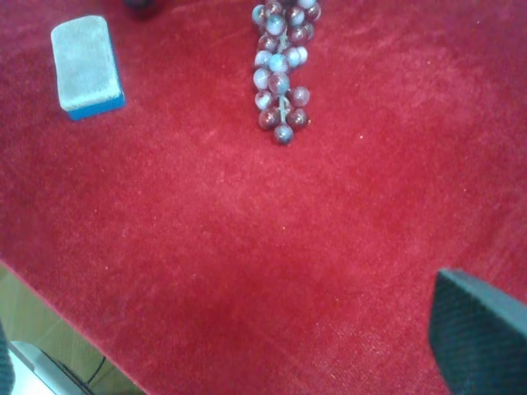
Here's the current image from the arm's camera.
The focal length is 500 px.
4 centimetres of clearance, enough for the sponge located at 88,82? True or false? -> false
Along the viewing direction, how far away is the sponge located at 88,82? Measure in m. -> Depth: 0.463 metres.
